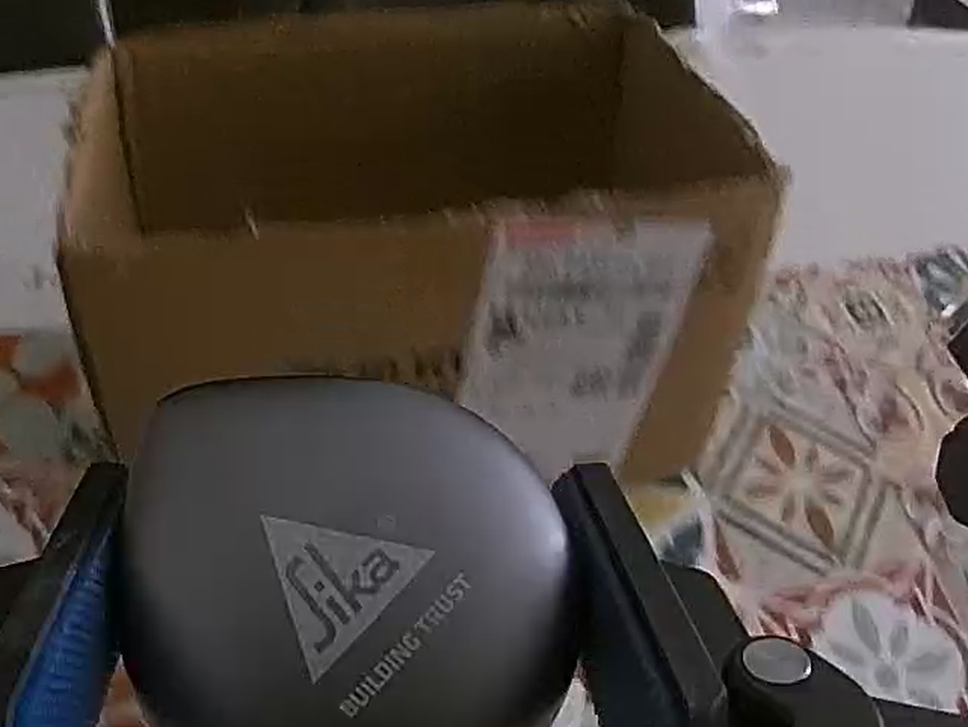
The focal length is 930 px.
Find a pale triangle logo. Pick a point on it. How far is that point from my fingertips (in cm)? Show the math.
Where the fingertips would meet: pixel (344, 492), depth: about 13.1 cm
Pale triangle logo: pixel (340, 591), depth: about 9.3 cm
Ahead = object depth - fingertip depth = 9.3 - 13.1 = -3.8 cm
Right of the fingertips: about 0.0 cm
Down from the fingertips: about 0.1 cm
Total distance = sqrt(ahead^2 + right^2 + down^2) = sqrt((-3.8)^2 + 0.0^2 + 0.1^2) = 3.8 cm
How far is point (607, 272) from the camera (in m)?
0.285
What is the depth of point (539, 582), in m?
0.096
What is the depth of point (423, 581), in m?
0.094
